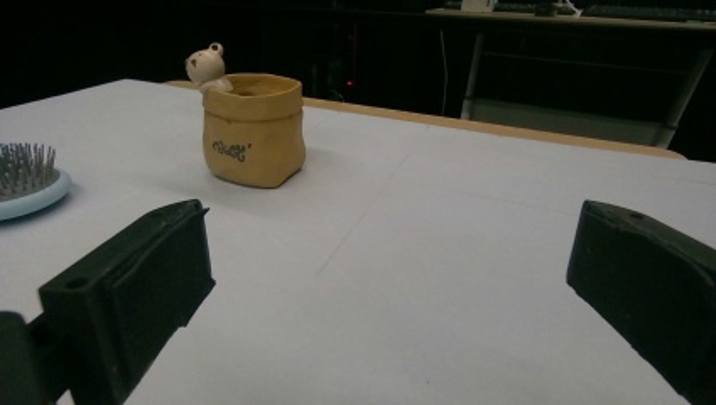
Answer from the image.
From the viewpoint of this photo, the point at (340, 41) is 202.8 cm away.
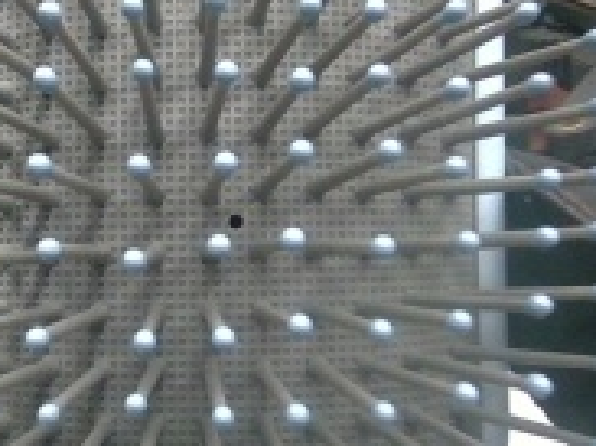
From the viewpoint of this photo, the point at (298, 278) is 8.8 cm away.
